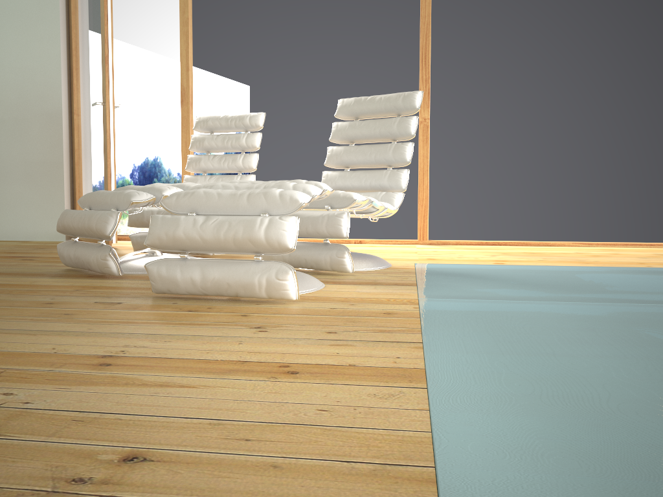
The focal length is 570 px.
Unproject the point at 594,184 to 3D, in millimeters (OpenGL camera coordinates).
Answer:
(1934, 342, -4217)

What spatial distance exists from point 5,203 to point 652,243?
5.03m

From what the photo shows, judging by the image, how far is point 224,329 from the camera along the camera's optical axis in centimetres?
159

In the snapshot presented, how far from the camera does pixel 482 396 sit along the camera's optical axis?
1060mm

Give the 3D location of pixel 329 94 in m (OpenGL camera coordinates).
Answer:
(-0.02, 1.06, -4.44)

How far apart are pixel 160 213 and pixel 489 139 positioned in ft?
7.98

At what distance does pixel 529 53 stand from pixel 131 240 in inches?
122

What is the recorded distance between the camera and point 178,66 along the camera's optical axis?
84.7ft

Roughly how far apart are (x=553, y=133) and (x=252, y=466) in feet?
13.1

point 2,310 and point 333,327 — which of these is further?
point 2,310

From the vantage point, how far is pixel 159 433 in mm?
890

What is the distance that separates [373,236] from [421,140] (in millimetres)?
818

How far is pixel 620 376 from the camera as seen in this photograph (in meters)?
1.18

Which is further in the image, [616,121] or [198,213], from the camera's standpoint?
[616,121]

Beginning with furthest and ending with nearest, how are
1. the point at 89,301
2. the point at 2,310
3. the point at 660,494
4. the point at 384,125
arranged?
1. the point at 384,125
2. the point at 89,301
3. the point at 2,310
4. the point at 660,494

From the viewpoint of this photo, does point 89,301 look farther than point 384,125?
No

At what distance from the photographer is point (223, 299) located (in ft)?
6.69

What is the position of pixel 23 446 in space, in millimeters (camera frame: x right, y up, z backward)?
(-452, -317, -843)

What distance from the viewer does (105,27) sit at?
3921 mm

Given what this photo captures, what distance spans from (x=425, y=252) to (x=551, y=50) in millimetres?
1823

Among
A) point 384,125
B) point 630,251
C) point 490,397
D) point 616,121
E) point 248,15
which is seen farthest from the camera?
point 248,15

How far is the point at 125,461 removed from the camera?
80 centimetres

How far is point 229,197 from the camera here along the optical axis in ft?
6.84
